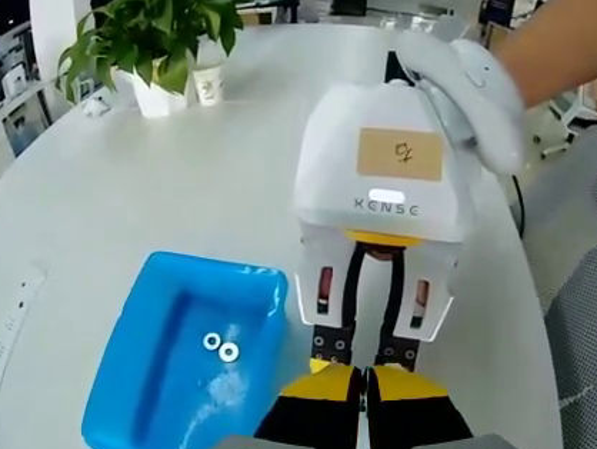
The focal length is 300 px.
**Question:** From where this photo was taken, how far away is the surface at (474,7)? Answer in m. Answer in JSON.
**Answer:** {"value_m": 3.615}

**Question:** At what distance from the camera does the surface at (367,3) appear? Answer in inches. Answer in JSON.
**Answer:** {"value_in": 170.0}

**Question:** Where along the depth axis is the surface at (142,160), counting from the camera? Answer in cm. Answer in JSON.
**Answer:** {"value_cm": 43.8}

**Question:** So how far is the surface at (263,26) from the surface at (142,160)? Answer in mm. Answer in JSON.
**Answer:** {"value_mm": 1361}

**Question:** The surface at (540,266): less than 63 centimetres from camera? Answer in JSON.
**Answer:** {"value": true}

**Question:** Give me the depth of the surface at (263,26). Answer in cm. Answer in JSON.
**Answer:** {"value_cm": 139.4}

